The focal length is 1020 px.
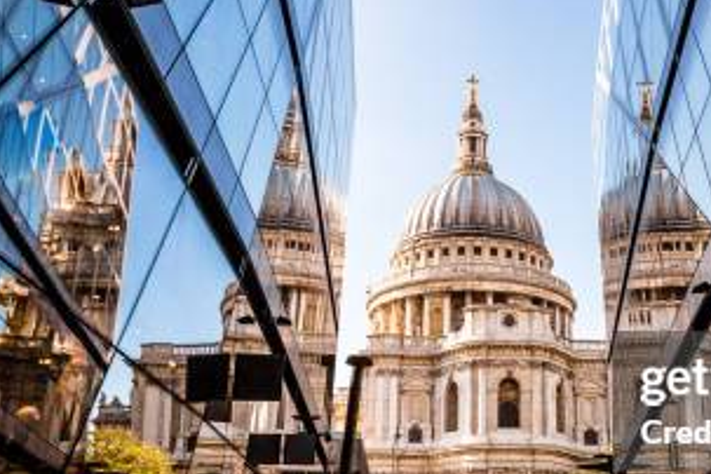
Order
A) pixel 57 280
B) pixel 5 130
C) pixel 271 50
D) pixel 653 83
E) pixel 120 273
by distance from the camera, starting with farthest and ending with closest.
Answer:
pixel 653 83
pixel 271 50
pixel 120 273
pixel 57 280
pixel 5 130

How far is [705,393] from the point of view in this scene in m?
14.9

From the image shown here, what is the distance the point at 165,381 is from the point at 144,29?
334cm

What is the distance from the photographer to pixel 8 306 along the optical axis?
5713 mm

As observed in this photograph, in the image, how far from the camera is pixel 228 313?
507 inches

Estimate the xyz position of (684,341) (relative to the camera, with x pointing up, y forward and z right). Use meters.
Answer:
(-1.84, 17.29, 5.76)

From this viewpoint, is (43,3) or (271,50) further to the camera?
(271,50)

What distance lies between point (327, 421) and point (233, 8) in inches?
810

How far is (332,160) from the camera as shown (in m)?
22.7

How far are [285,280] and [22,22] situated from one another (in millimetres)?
12162

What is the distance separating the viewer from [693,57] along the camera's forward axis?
1316cm

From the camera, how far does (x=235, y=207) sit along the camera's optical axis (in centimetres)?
1221

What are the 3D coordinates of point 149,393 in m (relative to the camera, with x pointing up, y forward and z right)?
(-1.33, 8.94, -1.73)

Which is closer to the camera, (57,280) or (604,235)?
(57,280)

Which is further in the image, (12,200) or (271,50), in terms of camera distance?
(271,50)

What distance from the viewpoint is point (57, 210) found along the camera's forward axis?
654 cm

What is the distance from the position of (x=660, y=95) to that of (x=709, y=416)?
521 centimetres

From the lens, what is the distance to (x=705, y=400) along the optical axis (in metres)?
15.1

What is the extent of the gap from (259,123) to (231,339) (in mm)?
2677

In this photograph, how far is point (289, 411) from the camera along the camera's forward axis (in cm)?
1962

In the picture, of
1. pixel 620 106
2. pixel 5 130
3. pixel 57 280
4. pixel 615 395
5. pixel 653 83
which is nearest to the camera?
pixel 5 130

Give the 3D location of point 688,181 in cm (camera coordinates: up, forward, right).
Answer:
(86, 1527, 516)

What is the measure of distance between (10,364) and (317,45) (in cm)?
1245
